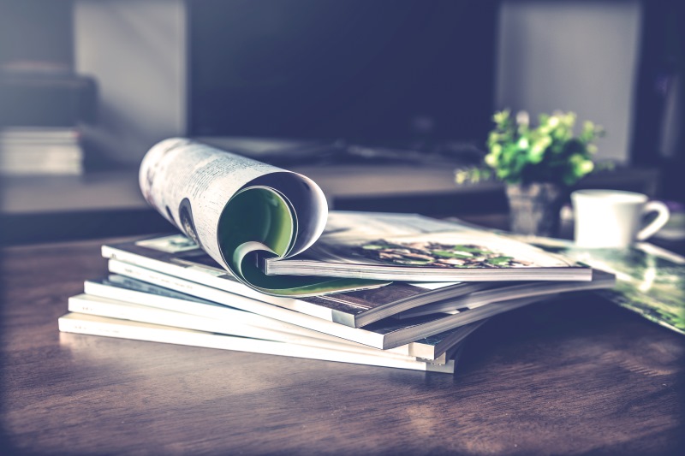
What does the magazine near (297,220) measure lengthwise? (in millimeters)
318mm
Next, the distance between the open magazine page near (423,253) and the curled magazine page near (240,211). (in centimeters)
14.1cm
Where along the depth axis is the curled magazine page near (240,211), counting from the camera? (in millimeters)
770mm
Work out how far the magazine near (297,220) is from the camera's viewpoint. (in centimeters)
69.9cm
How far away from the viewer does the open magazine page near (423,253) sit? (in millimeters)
743mm
